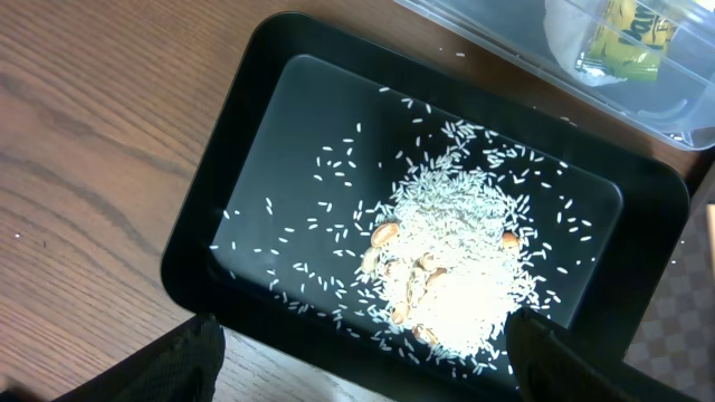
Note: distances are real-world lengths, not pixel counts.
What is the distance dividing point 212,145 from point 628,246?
0.269 m

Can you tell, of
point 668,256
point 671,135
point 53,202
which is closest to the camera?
point 668,256

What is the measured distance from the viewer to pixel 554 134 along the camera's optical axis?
221mm

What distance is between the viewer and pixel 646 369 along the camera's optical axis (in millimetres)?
245

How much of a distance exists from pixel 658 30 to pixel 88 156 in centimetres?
37.1

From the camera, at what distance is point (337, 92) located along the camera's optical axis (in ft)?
0.809

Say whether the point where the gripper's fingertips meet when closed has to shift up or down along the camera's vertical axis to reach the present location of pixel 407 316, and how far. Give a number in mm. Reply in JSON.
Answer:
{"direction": "down", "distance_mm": 44}

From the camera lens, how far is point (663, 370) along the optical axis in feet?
0.801

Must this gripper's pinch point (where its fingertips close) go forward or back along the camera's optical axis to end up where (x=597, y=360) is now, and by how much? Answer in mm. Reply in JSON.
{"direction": "back", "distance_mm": 30}

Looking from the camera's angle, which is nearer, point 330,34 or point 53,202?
point 330,34

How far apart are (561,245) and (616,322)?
5.5 centimetres

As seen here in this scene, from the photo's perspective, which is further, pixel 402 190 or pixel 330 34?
pixel 402 190

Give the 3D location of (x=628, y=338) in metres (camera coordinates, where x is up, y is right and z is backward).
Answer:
(-0.079, 0.155, -0.207)

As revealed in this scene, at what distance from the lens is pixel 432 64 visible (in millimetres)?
246

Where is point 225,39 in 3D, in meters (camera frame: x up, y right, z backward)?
(0.114, -0.095, -0.252)

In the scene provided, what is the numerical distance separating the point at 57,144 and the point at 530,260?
34.3cm

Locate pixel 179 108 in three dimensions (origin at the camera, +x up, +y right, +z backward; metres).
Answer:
(0.066, -0.128, -0.254)

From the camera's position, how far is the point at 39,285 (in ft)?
0.855

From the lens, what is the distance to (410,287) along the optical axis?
0.245 metres

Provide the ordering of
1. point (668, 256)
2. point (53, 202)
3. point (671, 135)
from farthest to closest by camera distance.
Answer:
1. point (53, 202)
2. point (671, 135)
3. point (668, 256)

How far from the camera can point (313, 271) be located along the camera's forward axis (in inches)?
9.84

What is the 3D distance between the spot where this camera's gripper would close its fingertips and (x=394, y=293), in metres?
0.156

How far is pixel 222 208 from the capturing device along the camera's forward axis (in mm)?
250

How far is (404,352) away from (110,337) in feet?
0.697

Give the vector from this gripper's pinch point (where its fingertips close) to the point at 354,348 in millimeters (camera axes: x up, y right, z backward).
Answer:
(-66, -3, -149)

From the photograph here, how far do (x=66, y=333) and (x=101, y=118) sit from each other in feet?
0.517
